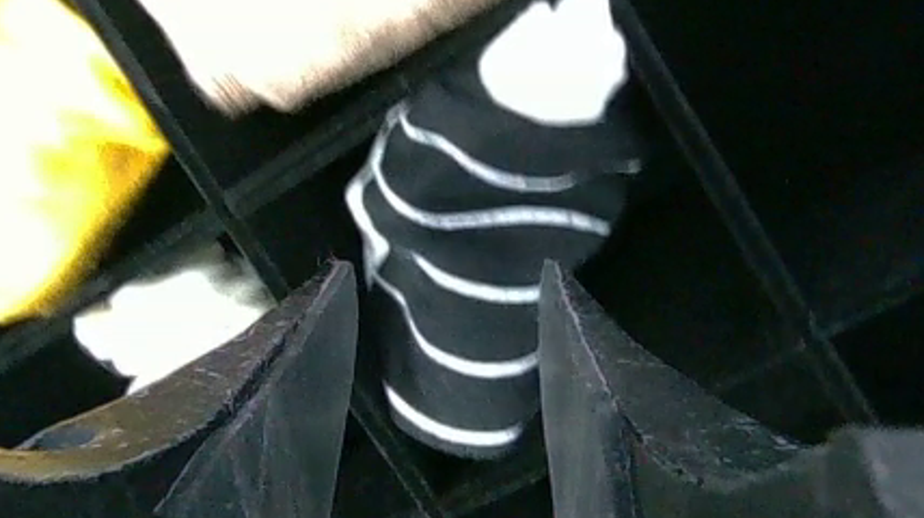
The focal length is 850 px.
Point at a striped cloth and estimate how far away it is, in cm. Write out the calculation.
Location: (497, 171)
Opposite edges: (371, 151), (598, 247)
Size in pixels = sqrt((598 - 371)^2 + (247 - 151)^2) = 246 px
Actual size ≈ 5.0 cm
Depth = focal length * actual size / size in pixels = 850 * 5.0 / 246 = 17.3 cm
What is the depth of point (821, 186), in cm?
19.3
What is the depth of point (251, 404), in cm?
8.7
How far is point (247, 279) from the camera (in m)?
0.203
